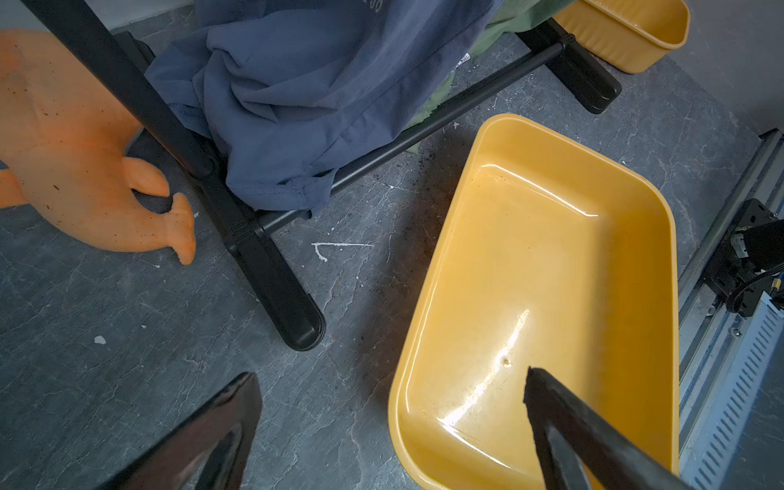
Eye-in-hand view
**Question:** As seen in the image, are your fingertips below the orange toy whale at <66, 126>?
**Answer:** Yes.

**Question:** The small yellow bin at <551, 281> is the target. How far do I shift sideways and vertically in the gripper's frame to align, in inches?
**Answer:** Right: 7.7 inches; down: 4.4 inches.

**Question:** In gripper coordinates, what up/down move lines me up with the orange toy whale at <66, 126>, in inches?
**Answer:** Up: 2.3 inches.

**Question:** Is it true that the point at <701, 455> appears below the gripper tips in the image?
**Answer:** Yes.

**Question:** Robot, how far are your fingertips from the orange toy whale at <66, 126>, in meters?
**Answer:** ~0.330 meters.

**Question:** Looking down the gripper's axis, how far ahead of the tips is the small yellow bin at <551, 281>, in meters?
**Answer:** ~0.213 meters.

